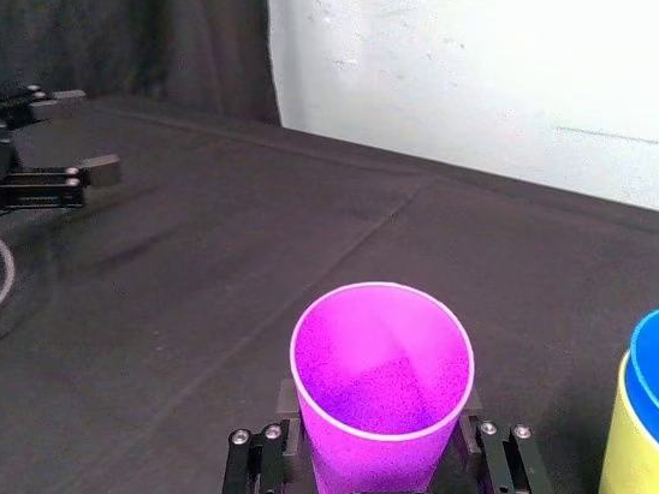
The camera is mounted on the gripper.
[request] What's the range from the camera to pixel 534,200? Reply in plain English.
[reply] 38.1 centimetres or so.
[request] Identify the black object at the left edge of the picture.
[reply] It is part of another robot gripper, with grey-tipped fingers.
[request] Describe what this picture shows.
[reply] A robot gripper holds a bright pinkish-purple cup above a dark cloth-covered surface, with blue and yellow cups at the right, part of another robot gripper at the left, and a pale wall behind.
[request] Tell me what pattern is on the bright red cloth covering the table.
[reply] The cloth covering the table is dark grey or black rather than bright red, and it looks plain.
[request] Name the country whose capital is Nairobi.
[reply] Kenya
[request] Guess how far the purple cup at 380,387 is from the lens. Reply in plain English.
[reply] It's about 18.7 centimetres away.
